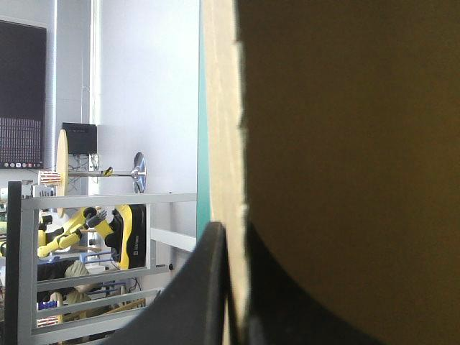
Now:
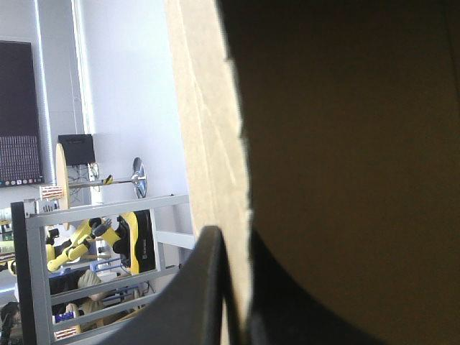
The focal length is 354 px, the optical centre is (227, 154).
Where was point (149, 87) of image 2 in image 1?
[160, 83]
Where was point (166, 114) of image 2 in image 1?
[174, 112]
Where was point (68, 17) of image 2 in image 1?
[86, 7]
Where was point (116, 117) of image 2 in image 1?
[123, 110]
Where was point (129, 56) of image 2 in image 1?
[142, 51]
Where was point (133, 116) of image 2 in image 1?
[140, 111]
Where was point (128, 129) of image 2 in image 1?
[133, 123]
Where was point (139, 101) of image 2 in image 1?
[148, 96]
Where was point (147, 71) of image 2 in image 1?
[160, 67]
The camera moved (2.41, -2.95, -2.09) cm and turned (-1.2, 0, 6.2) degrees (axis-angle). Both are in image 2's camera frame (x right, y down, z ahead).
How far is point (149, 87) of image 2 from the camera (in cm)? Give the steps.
Match in image 1: (160, 83)
Lens distortion: small
Corrected for the turn = (160, 83) rotated by (1.2, 0, -6.2) degrees = (152, 83)
Parallax in y = 83 - 87 = -4 px, too small to triangulate
Depth ~ 284.5 cm
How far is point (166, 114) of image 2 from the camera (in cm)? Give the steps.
Match in image 1: (174, 112)
Lens distortion: small
Corrected for the turn = (174, 112) rotated by (1.2, 0, -6.2) degrees = (169, 110)
Parallax in y = 110 - 114 = -4 px, too small to triangulate
Depth ~ 264.3 cm
